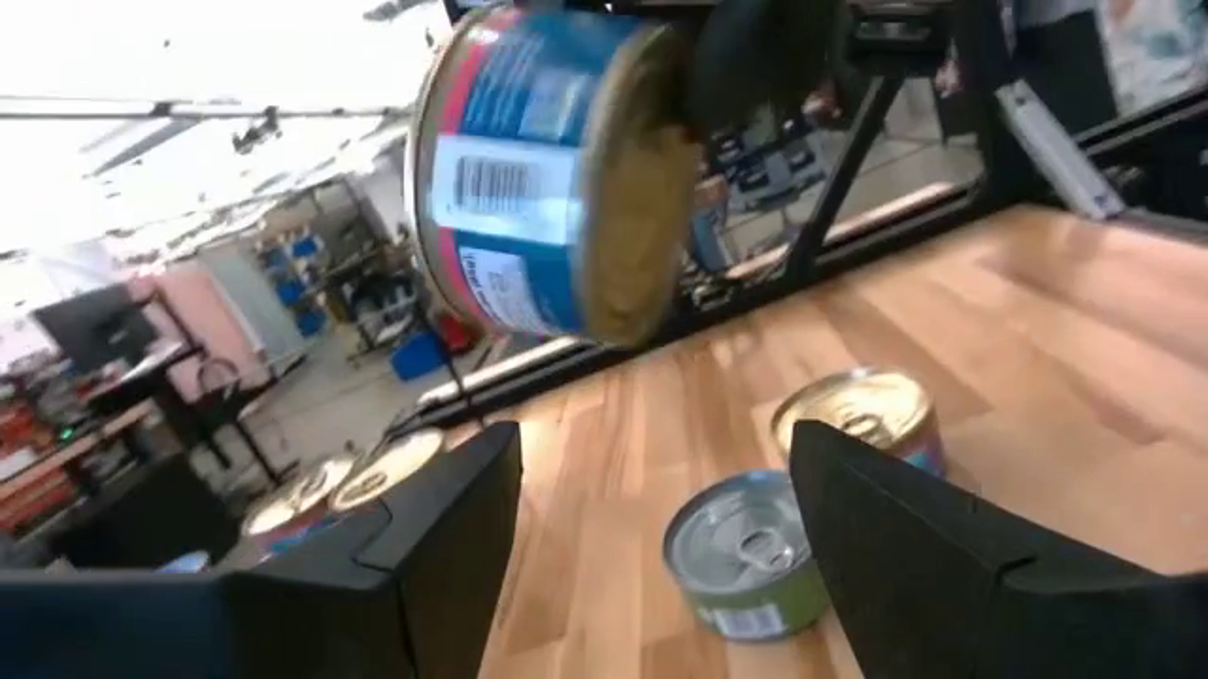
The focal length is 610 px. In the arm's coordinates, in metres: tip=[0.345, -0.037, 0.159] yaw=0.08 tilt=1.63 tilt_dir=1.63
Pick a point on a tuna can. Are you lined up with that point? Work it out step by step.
Tuna can: at (871, 402)
Going straight down, the gripper lands: below the picture
Gap right in the picture ≈ 0.090 m
Gap up in the picture ≈ 0.211 m
Picture right, in the arm's axes = (cos(yaw), sin(yaw)) = (cos(0.08), sin(0.08)) = (0.997, 0.080)
Picture up, in the arm's axes = (-sin(yaw), cos(yaw)) = (-0.080, 0.997)
Move = gap right * picture right + gap up * picture up = 0.090 * (0.997, 0.080) + 0.211 * (-0.080, 0.997) = (0.073, 0.218) m
Goal = tip + move = (0.345, -0.037) + (0.073, 0.218) = (0.418, 0.181) m
Distance to move = sqrt(0.073^2 + 0.218^2) = 0.230 m
Lined up (within 0.02 m)? 0.230 >= 0.02, so no
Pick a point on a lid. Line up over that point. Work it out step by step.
Lid: at (737, 544)
Going straight down, the gripper lands: below the picture
Gap right in the picture ≈ -0.005 m
Gap up in the picture ≈ 0.156 m
Picture right, in the arm's axes = (cos(yaw), sin(yaw)) = (cos(0.08), sin(0.08)) = (0.997, 0.080)
Picture up, in the arm's axes = (-sin(yaw), cos(yaw)) = (-0.080, 0.997)
Move = gap right * picture right + gap up * picture up = -0.005 * (0.997, 0.080) + 0.156 * (-0.080, 0.997) = (-0.017, 0.155) m
Goal = tip + move = (0.345, -0.037) + (-0.017, 0.155) = (0.328, 0.118) m
Distance to move = sqrt((-0.017)^2 + 0.155^2) = 0.156 m
Lined up to begin with (within 0.02 m)? 0.156 >= 0.02, so no
